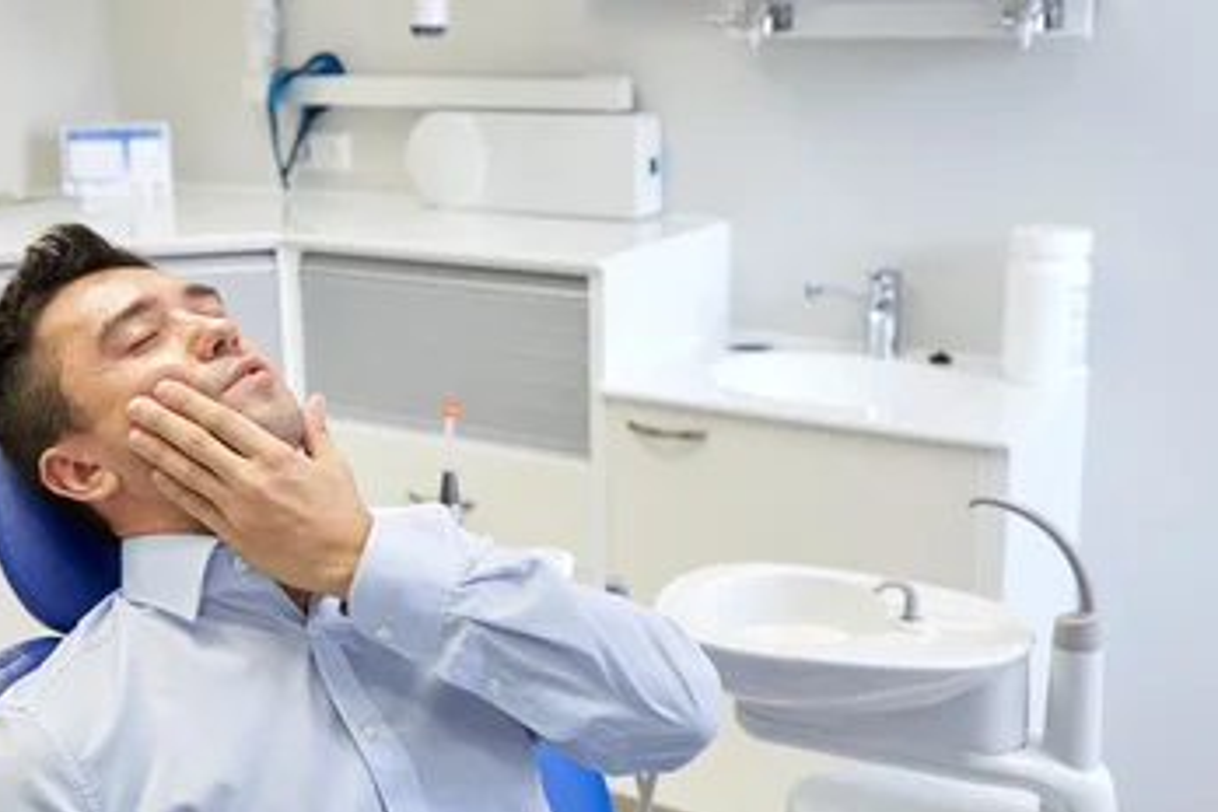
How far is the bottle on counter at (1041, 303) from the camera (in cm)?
259.2
